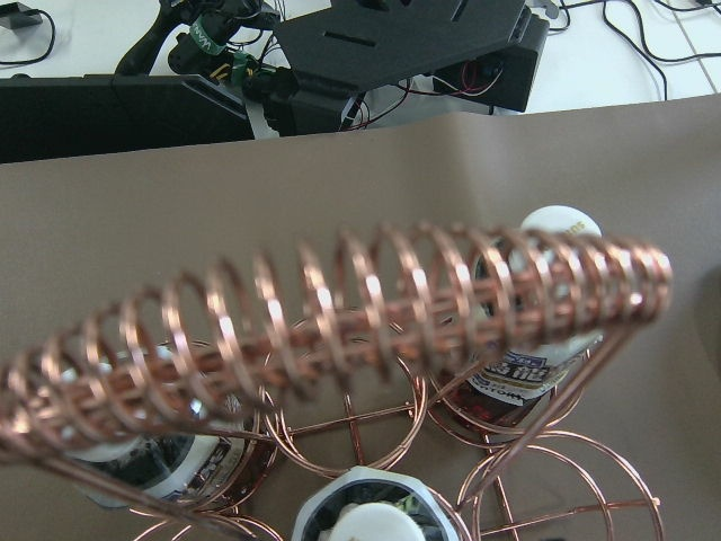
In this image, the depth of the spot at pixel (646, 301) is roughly 2.7 inches.
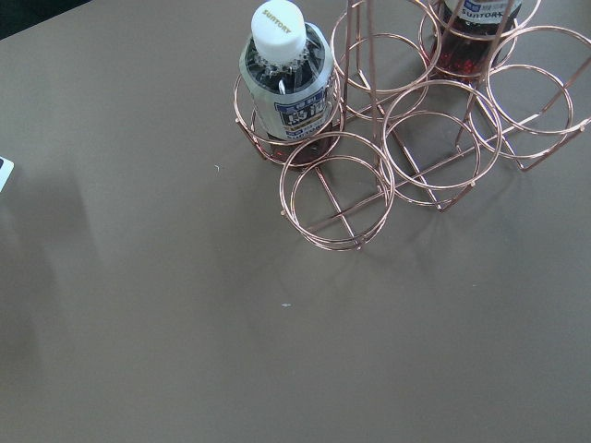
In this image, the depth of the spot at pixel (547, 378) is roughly 15.2 inches.
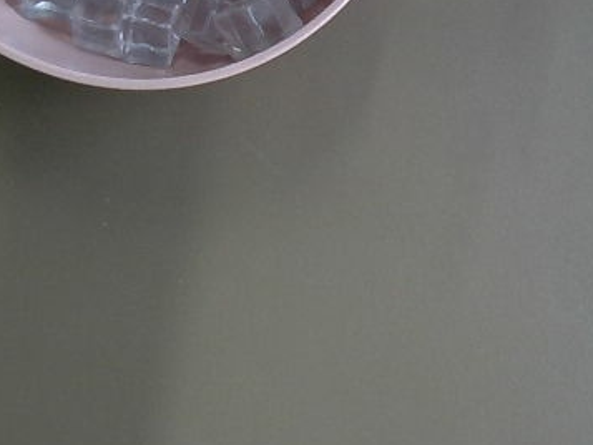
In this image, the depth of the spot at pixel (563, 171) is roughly 14.1 inches.
